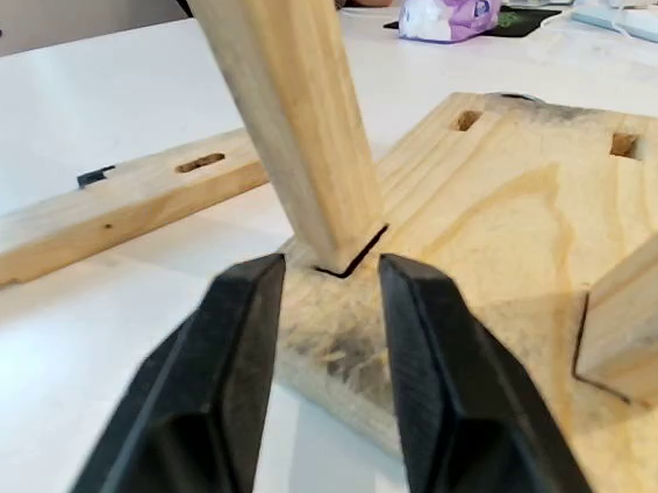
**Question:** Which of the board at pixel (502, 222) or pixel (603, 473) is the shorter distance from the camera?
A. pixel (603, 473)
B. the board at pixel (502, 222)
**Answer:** A. pixel (603, 473)

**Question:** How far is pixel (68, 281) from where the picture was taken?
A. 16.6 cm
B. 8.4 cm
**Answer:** A. 16.6 cm

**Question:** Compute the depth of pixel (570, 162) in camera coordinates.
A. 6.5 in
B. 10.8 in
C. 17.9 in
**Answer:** A. 6.5 in

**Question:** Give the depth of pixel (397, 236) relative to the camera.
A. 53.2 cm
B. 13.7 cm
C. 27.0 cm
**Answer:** B. 13.7 cm

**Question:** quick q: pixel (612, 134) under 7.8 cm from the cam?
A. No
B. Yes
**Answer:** A. No

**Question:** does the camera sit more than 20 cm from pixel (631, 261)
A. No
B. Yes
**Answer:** A. No

